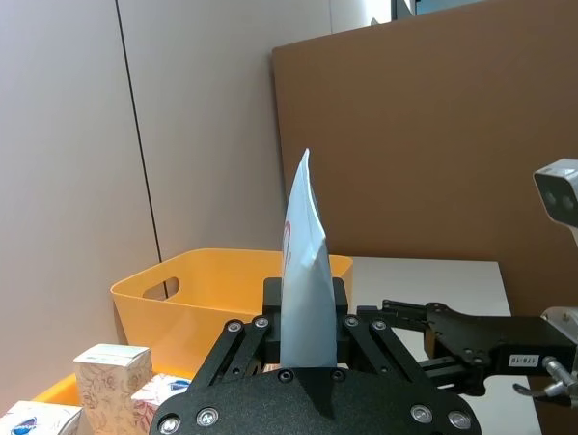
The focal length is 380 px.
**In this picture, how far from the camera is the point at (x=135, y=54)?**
54.8 cm or so.

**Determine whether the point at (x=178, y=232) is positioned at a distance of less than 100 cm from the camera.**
yep

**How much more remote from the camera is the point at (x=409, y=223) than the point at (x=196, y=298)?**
That's about 18.1 cm.

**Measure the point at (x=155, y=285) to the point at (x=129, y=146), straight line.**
Around 21.1 cm, point to point.

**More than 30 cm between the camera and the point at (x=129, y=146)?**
yep

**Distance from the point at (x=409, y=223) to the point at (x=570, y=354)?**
approx 58.0 cm

